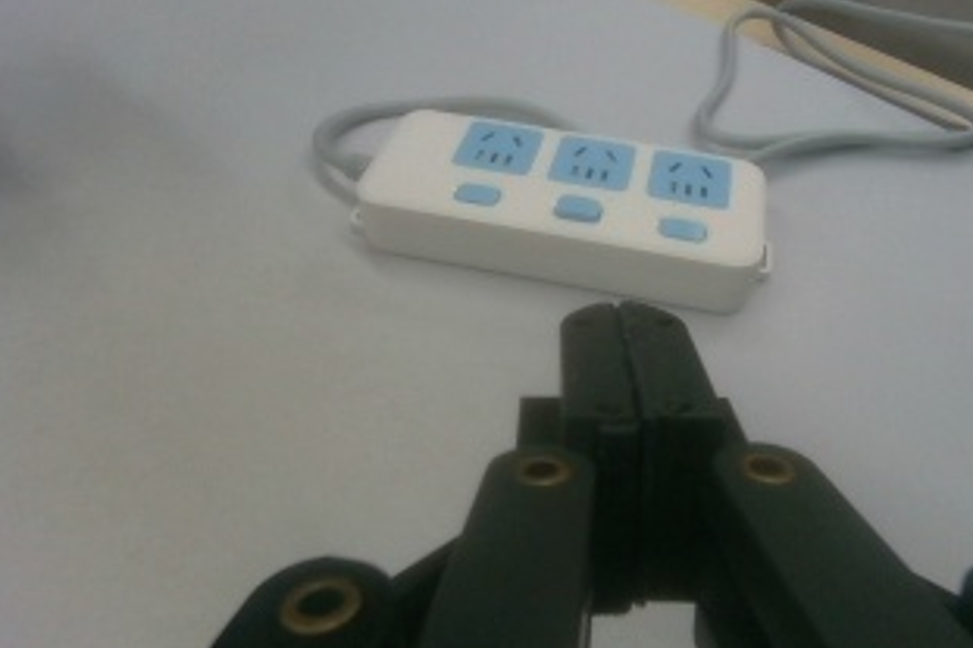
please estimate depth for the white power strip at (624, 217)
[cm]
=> ~27.3cm
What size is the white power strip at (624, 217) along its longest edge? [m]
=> ~0.167m
